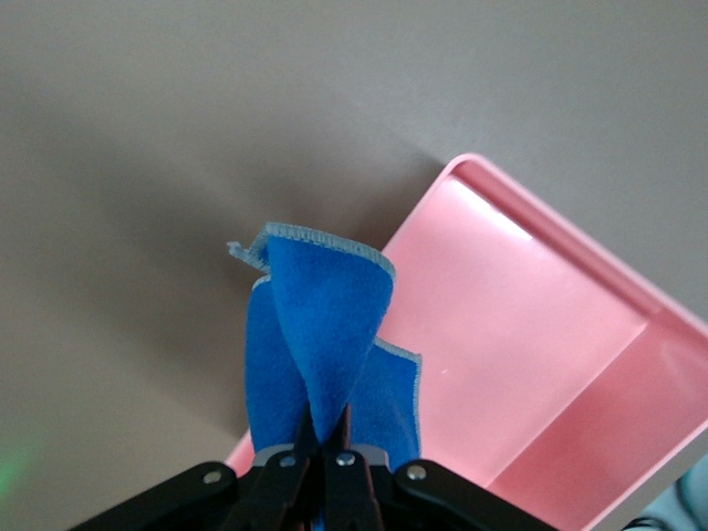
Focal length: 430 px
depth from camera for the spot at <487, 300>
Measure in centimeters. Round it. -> The camera is 38 centimeters from the spot at <487, 300>.
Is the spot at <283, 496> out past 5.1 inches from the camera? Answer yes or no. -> no
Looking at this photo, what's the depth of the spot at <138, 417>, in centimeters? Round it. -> Looks like 45 centimeters.
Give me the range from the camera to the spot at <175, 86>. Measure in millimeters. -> Roughly 363 millimeters.
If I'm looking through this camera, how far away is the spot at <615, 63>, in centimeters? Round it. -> Roughly 33 centimeters from the viewpoint.
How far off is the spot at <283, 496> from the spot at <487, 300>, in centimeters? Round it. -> It's about 31 centimeters.
